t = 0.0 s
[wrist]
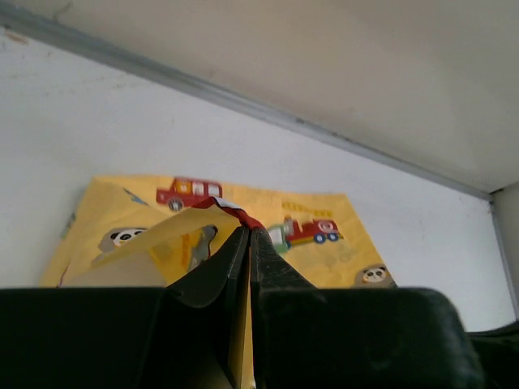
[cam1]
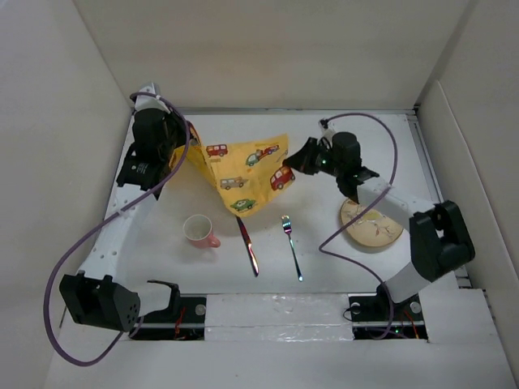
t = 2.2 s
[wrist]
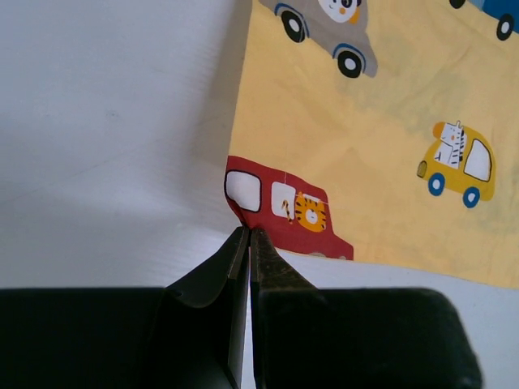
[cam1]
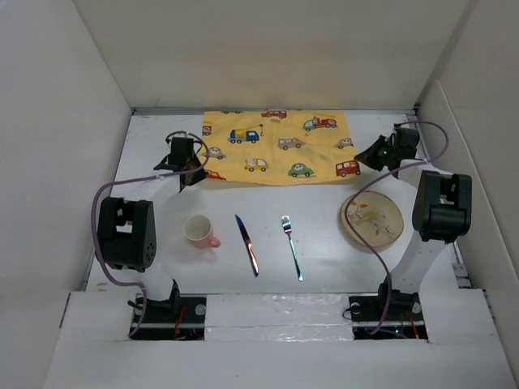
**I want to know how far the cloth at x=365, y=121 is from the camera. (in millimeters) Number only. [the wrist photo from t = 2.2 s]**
206

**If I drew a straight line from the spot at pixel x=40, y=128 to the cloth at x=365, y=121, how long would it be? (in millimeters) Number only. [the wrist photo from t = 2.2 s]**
186

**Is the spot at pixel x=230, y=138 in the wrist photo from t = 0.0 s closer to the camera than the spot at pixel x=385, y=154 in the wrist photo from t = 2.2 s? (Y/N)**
N.

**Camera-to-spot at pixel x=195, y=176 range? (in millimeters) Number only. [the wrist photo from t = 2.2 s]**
188

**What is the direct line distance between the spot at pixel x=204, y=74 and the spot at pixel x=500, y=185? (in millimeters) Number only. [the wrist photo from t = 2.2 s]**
248

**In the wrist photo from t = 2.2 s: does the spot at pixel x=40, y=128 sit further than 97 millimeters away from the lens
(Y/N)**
Y.

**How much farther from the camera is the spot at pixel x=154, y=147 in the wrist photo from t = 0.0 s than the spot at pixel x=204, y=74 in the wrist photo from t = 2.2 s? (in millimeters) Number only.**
300

